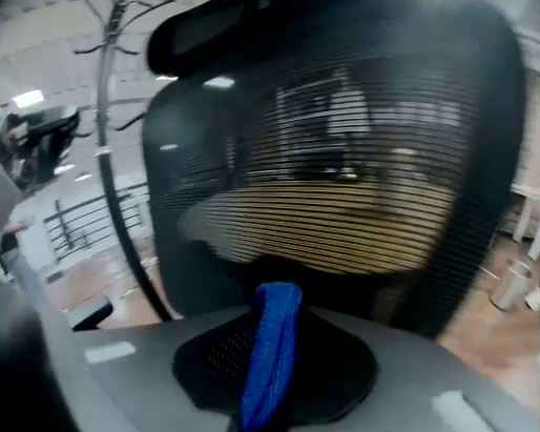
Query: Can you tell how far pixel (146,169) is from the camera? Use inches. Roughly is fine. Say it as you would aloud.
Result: ten inches
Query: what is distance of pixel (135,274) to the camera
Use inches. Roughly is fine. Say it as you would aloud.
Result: seventeen inches
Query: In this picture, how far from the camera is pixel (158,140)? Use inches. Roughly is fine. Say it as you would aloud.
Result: nine inches
